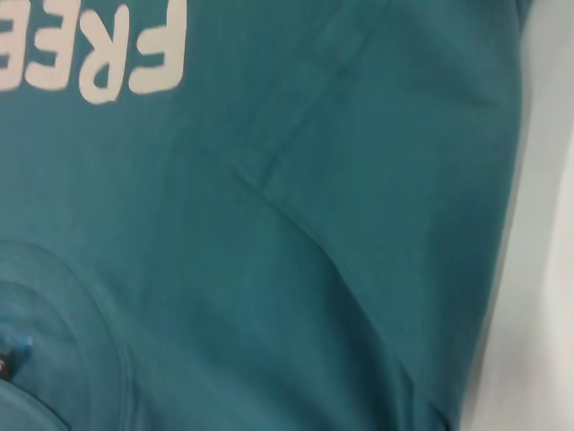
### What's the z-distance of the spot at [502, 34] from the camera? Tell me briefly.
About 203mm from the camera.

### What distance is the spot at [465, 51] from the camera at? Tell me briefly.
Depth: 208mm.

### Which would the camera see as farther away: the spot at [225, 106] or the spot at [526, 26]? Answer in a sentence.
The spot at [225, 106] is the farther one.

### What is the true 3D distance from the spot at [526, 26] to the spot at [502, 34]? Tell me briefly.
Around 12mm, point to point.

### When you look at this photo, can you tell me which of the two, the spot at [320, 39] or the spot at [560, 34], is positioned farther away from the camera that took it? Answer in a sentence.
The spot at [320, 39] is further away.

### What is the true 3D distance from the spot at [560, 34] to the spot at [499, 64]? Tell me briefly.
About 24mm.

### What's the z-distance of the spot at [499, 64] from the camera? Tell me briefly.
Close to 205mm.

